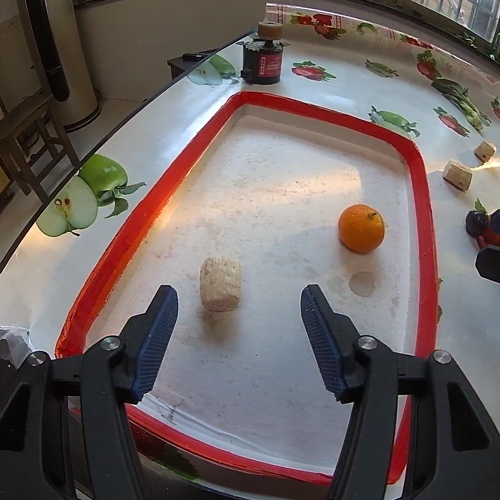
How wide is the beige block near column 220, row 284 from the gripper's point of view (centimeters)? Around 2.4 cm, I'd say.
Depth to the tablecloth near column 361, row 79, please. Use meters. About 0.393 m from the camera.
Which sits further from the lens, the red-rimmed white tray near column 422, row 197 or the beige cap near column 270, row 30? The beige cap lies farther out.
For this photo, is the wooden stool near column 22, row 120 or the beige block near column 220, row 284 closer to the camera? The beige block is the nearer one.
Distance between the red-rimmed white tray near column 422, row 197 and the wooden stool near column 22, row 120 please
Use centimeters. Around 149.3 cm.
